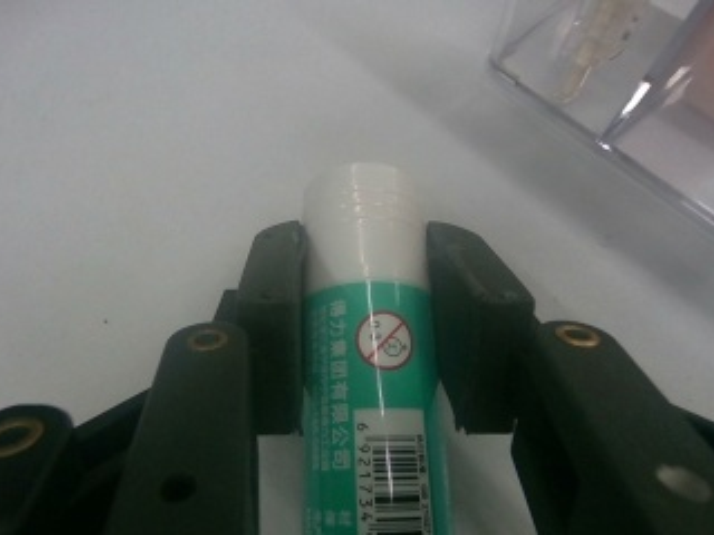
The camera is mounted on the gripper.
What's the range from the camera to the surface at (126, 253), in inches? roughly 4.6 inches
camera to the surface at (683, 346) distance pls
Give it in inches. roughly 4.4 inches
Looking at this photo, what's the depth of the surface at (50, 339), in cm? roughly 10.7 centimeters
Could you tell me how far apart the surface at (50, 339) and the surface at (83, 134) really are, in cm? roughly 6.0 centimeters
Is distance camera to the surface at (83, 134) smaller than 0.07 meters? no
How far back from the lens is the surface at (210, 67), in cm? roughly 14.3 centimeters
